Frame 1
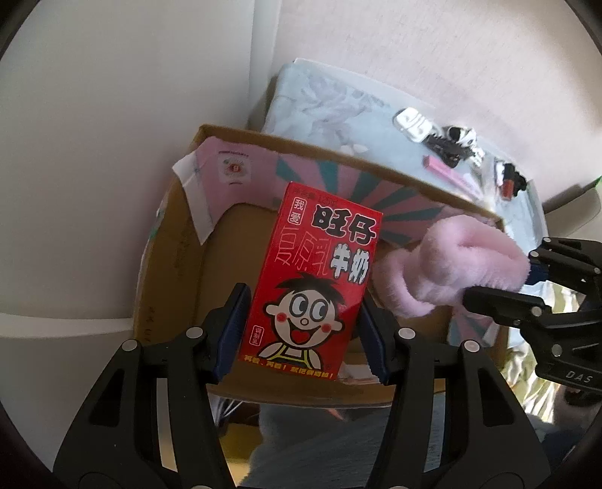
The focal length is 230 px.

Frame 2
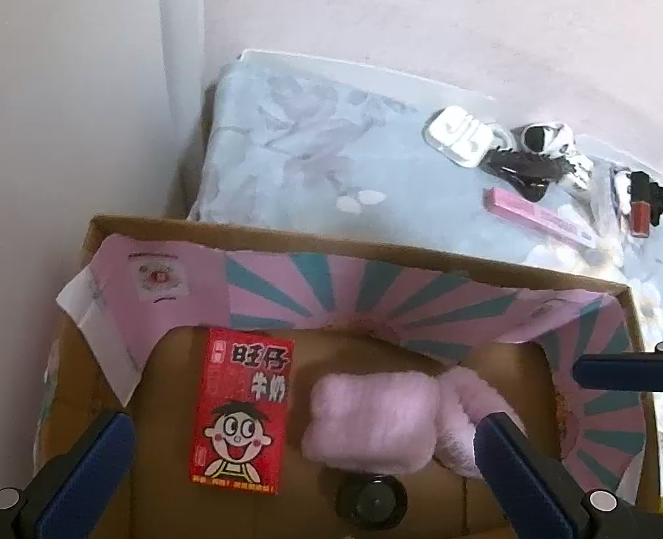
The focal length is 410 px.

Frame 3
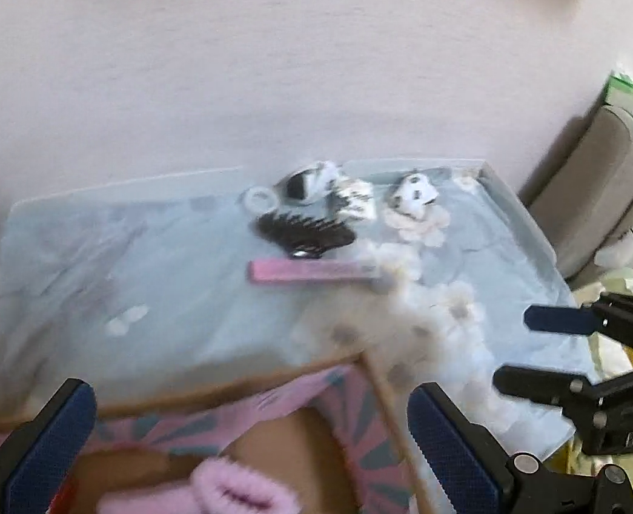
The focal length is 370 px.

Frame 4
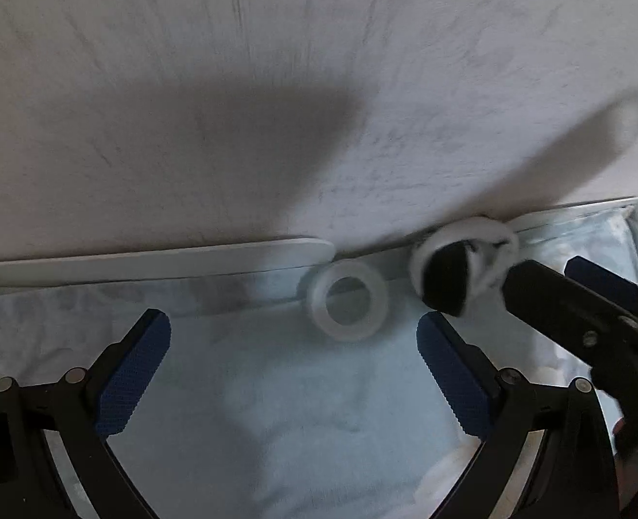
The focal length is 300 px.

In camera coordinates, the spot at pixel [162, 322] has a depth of 10.6 cm.
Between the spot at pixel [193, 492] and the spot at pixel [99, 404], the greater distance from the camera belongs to the spot at pixel [193, 492].
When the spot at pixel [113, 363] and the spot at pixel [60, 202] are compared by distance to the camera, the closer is the spot at pixel [113, 363].
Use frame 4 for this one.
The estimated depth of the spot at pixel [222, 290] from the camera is 22.8 cm.
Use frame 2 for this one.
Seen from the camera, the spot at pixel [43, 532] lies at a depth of 5.1 cm.
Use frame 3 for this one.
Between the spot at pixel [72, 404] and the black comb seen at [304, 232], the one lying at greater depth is the black comb seen at [304, 232].
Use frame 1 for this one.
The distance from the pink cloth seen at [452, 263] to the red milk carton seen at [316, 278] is 7.8 cm.
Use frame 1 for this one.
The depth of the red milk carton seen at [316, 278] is 10.0 cm.
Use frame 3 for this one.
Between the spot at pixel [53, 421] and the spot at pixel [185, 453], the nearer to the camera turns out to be the spot at pixel [53, 421].
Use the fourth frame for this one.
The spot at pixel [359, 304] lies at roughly 23.6 cm from the camera.
